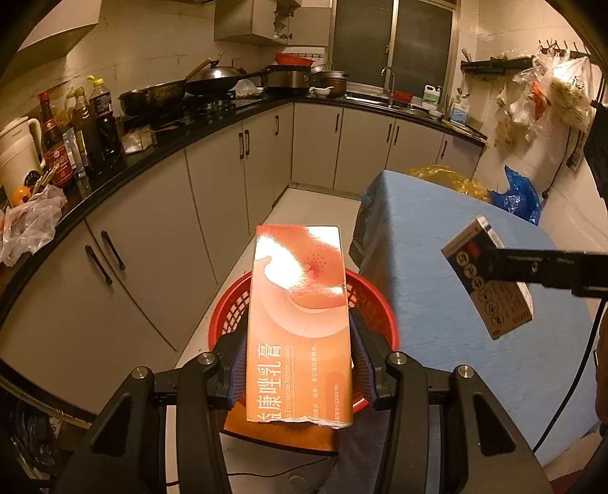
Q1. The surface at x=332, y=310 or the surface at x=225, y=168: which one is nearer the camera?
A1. surface at x=332, y=310

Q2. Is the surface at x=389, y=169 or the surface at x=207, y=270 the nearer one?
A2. surface at x=207, y=270

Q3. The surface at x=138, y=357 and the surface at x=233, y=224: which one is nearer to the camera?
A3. surface at x=138, y=357

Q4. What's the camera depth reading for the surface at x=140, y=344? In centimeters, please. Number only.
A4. 57.5

